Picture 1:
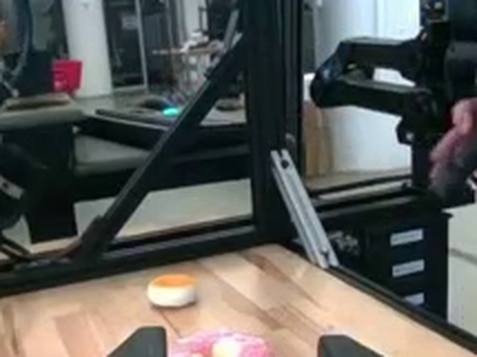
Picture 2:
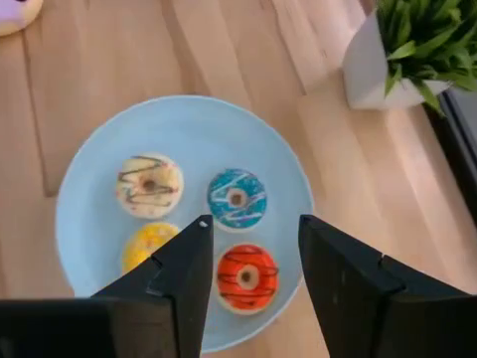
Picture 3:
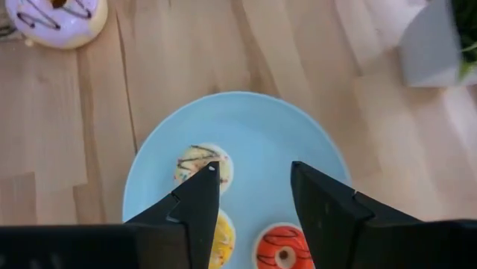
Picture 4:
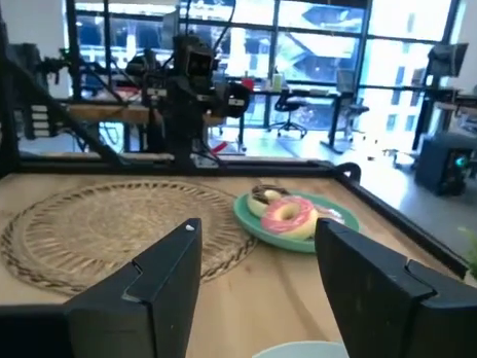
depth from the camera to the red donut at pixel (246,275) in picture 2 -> The range from the camera to the red donut at pixel (246,275) in picture 2 is 231 millimeters.
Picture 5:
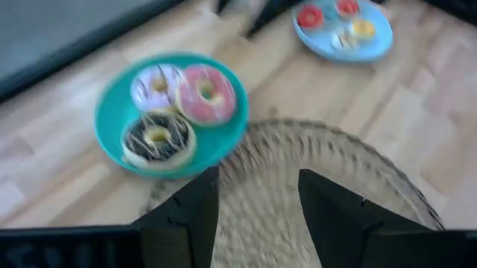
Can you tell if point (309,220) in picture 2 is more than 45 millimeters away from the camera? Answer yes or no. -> yes
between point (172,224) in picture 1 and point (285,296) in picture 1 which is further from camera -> Seen from the camera, of point (172,224) in picture 1 and point (285,296) in picture 1 the further one is point (172,224) in picture 1.
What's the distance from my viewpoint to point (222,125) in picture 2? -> The picture puts point (222,125) in picture 2 at a depth of 267 millimeters.
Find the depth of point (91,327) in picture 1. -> The estimated depth of point (91,327) in picture 1 from the camera is 635 millimeters.
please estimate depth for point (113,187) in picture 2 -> The camera is separated from point (113,187) in picture 2 by 237 millimeters.
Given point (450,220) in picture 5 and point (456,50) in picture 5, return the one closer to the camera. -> Out of point (450,220) in picture 5 and point (456,50) in picture 5, closest to the camera is point (450,220) in picture 5.
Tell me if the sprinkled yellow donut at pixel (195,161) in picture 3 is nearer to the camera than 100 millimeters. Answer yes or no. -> no
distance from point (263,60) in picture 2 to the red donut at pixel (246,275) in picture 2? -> The distance of point (263,60) in picture 2 from the red donut at pixel (246,275) in picture 2 is about 198 millimeters.
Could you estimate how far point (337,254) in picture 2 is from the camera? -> Looking through the camera, point (337,254) in picture 2 is about 77 millimeters away.
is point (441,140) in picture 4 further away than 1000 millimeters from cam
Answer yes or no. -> yes
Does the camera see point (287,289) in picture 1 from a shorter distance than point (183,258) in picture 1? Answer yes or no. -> yes
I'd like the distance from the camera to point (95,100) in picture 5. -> Point (95,100) in picture 5 lies at roughly 341 millimeters from the camera.
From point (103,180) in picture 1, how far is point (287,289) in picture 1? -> The estimated distance from point (287,289) in picture 1 to point (103,180) in picture 1 is 558 millimeters.
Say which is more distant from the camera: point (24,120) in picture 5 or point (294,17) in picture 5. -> Of point (24,120) in picture 5 and point (294,17) in picture 5, the one farther from the camera is point (294,17) in picture 5.
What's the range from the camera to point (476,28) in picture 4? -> Looking through the camera, point (476,28) in picture 4 is about 3691 millimeters away.
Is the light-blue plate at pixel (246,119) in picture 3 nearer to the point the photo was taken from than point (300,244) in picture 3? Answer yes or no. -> no
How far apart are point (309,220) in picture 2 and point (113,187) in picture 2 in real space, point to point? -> The estimated distance from point (113,187) in picture 2 to point (309,220) in picture 2 is 179 millimeters.
